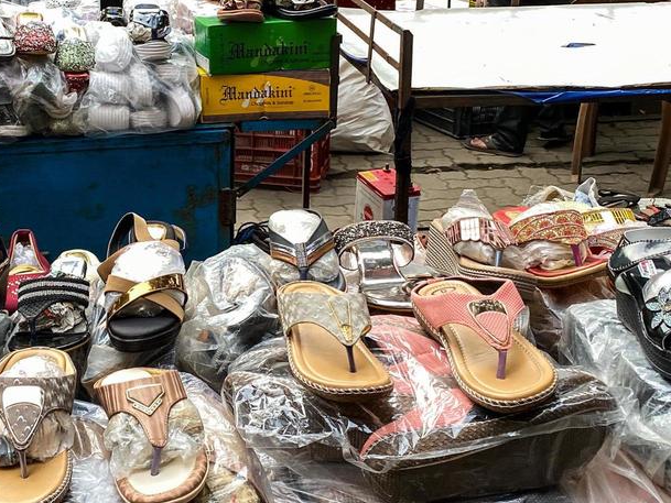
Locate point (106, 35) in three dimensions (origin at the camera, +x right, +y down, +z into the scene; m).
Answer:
(-0.78, -0.74, 3.40)

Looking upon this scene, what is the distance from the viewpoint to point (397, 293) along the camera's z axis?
214 centimetres

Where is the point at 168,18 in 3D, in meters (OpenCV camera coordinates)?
(-0.58, -0.82, 3.52)

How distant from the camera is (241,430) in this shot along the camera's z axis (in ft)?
5.73

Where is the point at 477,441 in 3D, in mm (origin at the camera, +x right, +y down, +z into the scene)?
(216, 294, 1645)

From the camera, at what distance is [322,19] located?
3456mm

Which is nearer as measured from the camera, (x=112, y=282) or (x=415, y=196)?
(x=112, y=282)

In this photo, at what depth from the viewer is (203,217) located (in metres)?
3.60

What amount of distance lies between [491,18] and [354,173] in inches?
44.2

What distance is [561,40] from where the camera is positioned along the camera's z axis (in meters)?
4.42

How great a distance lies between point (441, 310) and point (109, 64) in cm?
192

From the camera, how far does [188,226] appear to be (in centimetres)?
360

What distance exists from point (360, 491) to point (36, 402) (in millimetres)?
556

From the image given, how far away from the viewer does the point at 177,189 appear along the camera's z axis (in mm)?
3529

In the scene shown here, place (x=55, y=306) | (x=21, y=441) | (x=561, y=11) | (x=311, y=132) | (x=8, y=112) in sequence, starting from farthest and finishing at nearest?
(x=561, y=11) → (x=311, y=132) → (x=8, y=112) → (x=55, y=306) → (x=21, y=441)

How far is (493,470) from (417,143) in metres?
4.38

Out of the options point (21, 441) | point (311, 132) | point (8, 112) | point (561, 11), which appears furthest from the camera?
point (561, 11)

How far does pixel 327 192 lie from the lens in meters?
5.21

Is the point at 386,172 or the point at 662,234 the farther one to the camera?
the point at 386,172

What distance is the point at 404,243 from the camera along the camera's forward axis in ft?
7.67

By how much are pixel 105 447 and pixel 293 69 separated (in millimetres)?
2079

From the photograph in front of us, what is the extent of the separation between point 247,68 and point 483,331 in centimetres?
191

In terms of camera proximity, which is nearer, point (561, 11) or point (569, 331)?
point (569, 331)
